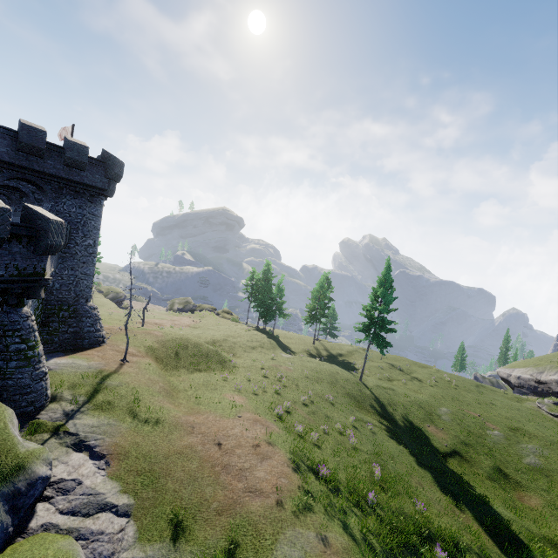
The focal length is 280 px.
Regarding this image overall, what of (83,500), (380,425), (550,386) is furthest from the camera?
(550,386)

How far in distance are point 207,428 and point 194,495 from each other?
14.0ft

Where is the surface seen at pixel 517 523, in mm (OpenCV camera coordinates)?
(16199, 16614, 18953)

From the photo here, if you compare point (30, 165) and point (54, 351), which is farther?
point (54, 351)

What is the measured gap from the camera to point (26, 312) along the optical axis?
1385cm

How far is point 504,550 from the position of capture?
16391 mm

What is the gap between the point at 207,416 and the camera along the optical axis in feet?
57.0

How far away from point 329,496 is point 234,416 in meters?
7.24

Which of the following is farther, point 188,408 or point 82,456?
point 188,408

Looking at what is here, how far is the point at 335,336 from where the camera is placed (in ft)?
220

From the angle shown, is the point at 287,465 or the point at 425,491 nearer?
the point at 287,465

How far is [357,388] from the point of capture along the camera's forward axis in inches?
1251

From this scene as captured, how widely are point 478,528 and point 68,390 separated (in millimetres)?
26126

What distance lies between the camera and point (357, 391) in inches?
1220

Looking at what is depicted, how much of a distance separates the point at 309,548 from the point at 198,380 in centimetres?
1571

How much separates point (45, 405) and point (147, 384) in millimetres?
5514

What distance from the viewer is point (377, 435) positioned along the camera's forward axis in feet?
78.1

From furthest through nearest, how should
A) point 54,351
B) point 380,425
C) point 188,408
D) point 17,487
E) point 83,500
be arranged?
point 380,425 → point 54,351 → point 188,408 → point 83,500 → point 17,487

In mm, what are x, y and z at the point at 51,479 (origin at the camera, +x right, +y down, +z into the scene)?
(-8663, 7603, 10602)

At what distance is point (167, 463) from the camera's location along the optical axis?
506 inches

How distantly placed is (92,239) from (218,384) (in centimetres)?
1593

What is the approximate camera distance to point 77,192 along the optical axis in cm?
2172

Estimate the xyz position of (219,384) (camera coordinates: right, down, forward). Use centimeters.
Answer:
(-497, 881, 2320)
